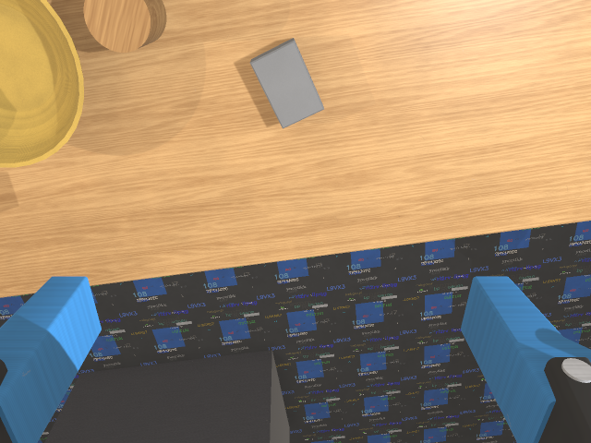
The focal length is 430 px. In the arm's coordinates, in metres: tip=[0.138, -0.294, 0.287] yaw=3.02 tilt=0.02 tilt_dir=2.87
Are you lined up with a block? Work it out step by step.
Block: pixel (287, 83)
Going straight down, the gripper lands at: (281, 91)
Error right in the picture ≈ 0.004 m
Error up in the picture ≈ 0.006 m
Picture right, in the arm's axes = (cos(yaw), sin(yaw)) = (cos(3.02), sin(3.02)) = (-0.993, 0.121)
Picture up, in the arm's axes = (-sin(yaw), cos(yaw)) = (-0.121, -0.993)
Move = error right · picture right + error up · picture up = 0.004 · (-0.993, 0.121) + 0.006 · (-0.121, -0.993) = (-0.005, -0.005) m
Target = tip + move = (0.138, -0.294) + (-0.005, -0.005) = (0.133, -0.299) m
Distance to move = √((-0.005)² + (-0.005)²) = 0.007 m
Lined up (within 0.02 m)? 0.007 < 0.02, so yes
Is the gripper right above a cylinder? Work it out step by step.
Cylinder: pixel (125, 22)
Going straight down, the gripper lands at: (281, 91)
Error right in the picture ≈ -0.091 m
Error up in the picture ≈ 0.044 m
Picture right, in the arm's axes = (cos(yaw), sin(yaw)) = (cos(3.02), sin(3.02)) = (-0.993, 0.121)
Picture up, in the arm's axes = (-sin(yaw), cos(yaw)) = (-0.121, -0.993)
Move = error right · picture right + error up · picture up = -0.091 · (-0.993, 0.121) + 0.044 · (-0.121, -0.993) = (0.085, -0.055) m
Target = tip + move = (0.138, -0.294) + (0.085, -0.055) = (0.223, -0.349) m
Distance to move = √(0.085² + (-0.055)²) = 0.101 m
Lined up (within 0.02 m)? 0.101 ≥ 0.02, so no
